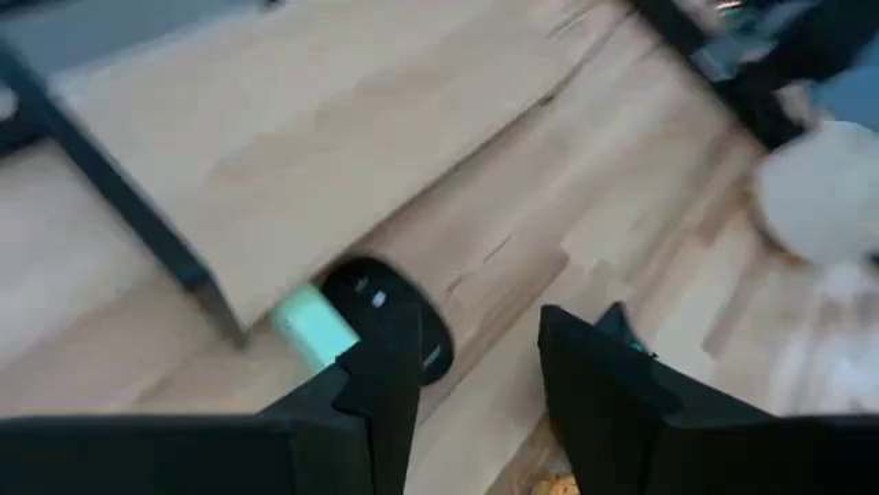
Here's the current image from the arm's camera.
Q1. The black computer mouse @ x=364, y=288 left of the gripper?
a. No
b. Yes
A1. b

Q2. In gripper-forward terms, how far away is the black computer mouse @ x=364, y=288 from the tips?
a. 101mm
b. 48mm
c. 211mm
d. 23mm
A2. c

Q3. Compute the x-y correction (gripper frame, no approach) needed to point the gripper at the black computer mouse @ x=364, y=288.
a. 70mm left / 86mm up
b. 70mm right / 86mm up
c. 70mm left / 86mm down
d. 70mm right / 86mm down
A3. c

